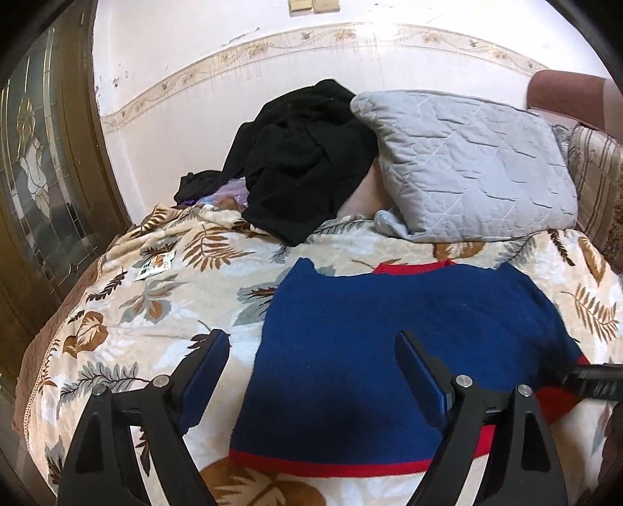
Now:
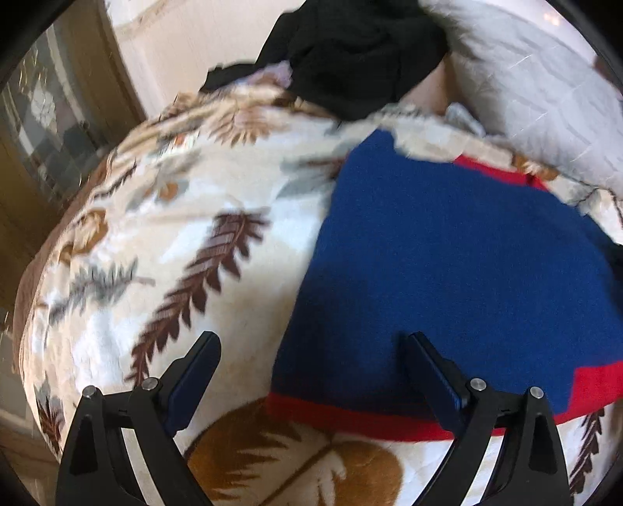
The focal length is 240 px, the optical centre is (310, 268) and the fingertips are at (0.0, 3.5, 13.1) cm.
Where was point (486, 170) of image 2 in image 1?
[405, 269]
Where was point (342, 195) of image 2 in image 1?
[274, 320]
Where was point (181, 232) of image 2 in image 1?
[169, 347]
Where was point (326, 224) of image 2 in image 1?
[263, 344]
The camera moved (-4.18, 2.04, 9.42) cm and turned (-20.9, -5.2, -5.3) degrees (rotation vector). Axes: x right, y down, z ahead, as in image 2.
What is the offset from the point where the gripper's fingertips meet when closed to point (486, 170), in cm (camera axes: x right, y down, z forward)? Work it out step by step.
In image 1: (405, 269)
Lens distortion: too large to triangulate
Depth by eye ≈ 21.0 cm
Right of the camera ≈ 20.9 cm
Down from the camera ≈ -11.6 cm
Offset = (right, down, depth) - fingertips = (20.9, -11.6, 21.0) - (0.0, 3.5, 13.1) = (20.9, -15.1, 7.9) cm
Between the fingers? no
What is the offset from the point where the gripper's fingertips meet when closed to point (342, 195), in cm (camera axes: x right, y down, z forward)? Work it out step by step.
In image 1: (274, 320)
Lens distortion: too large to triangulate
Depth by eye ≈ 17.4 cm
Right of the camera ≈ 2.4 cm
Down from the camera ≈ -5.5 cm
Offset = (right, down, depth) - fingertips = (2.4, -5.5, 17.4) - (0.0, 3.5, 13.1) = (2.4, -9.0, 4.3) cm
Between the fingers? no
